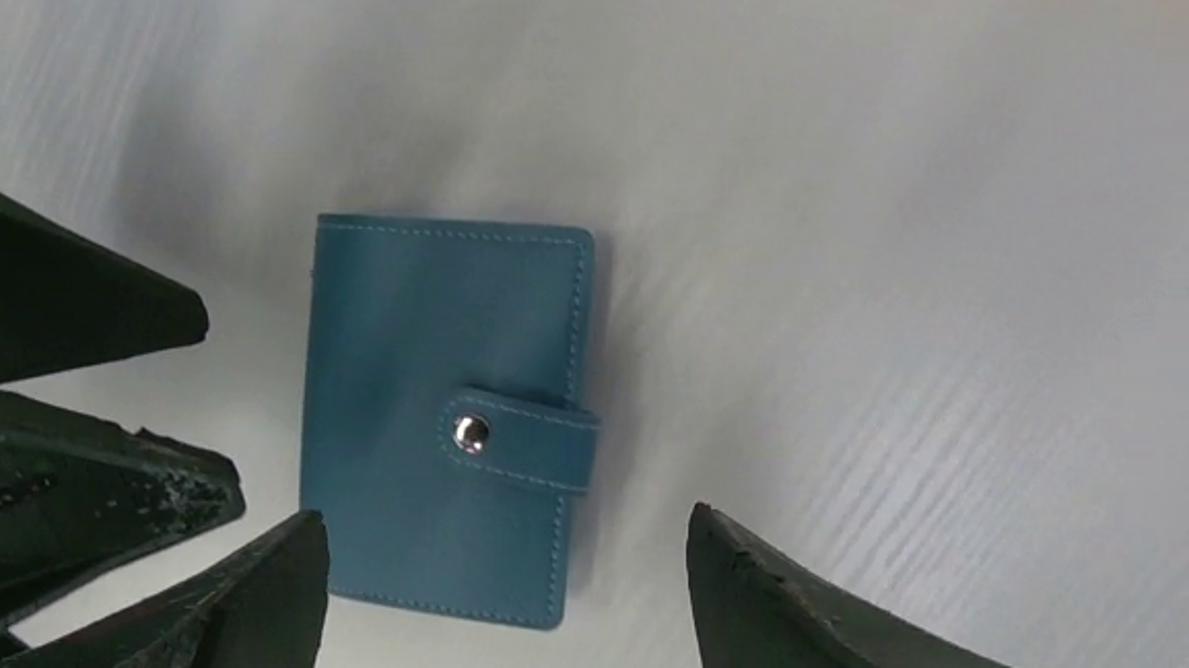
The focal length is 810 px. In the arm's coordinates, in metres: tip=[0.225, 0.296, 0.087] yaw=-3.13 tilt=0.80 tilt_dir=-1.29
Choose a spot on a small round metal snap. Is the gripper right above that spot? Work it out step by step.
Small round metal snap: pixel (472, 429)
Spot straight below the gripper: (571, 473)
Offset right in the image ≈ -0.026 m
Offset up in the image ≈ 0.010 m
Image right, in the arm's axes = (cos(yaw), sin(yaw)) = (cos(-3.13), sin(-3.13)) = (-1.000, -0.012)
Image up, in the arm's axes = (-sin(yaw), cos(yaw)) = (0.012, -1.000)
Move = offset right × image right + offset up × image up = -0.026 × (-1.000, -0.012) + 0.010 × (0.012, -1.000) = (0.026, -0.010) m
New position = tip + move = (0.225, 0.296) + (0.026, -0.010) = (0.251, 0.286) m
Distance to move = √(0.026² + (-0.010)²) = 0.028 m
Lined up (within 0.02 m)? 0.028 ≥ 0.02, so no
